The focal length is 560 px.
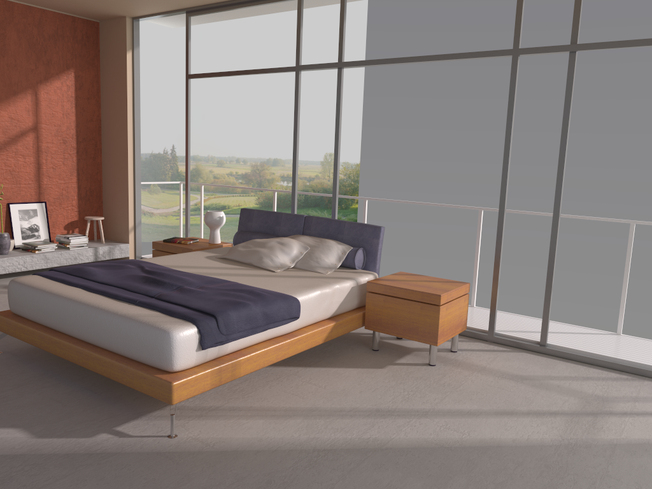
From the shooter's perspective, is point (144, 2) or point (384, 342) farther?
point (144, 2)

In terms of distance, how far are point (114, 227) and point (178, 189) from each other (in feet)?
54.9

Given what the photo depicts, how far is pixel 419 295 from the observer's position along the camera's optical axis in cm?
416

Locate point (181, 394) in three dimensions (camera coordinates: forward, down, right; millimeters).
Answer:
(3028, 804, -773)

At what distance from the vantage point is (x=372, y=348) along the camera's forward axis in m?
4.53

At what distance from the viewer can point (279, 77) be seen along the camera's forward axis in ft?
79.6

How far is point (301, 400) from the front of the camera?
354 centimetres

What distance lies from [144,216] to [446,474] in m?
22.6

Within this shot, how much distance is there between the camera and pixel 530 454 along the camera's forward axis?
2993 millimetres

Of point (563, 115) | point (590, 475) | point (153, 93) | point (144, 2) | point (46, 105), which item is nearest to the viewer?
point (590, 475)

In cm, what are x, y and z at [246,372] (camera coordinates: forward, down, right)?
(343, 78, -49)

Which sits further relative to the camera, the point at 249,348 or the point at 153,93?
the point at 153,93

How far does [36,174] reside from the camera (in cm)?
698

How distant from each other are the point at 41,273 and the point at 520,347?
3.82 meters

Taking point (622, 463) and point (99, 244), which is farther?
point (99, 244)

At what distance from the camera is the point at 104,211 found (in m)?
7.76

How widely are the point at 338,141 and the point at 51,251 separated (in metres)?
3.74

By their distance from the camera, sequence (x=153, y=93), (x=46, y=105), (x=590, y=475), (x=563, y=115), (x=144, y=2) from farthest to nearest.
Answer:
(x=153, y=93), (x=46, y=105), (x=144, y=2), (x=563, y=115), (x=590, y=475)

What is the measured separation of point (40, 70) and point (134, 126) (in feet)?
4.03

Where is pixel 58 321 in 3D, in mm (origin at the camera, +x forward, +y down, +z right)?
(3638, 494, -1721)

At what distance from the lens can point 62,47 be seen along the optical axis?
23.1ft

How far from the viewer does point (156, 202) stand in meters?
23.8

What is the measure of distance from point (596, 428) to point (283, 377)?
1972 millimetres
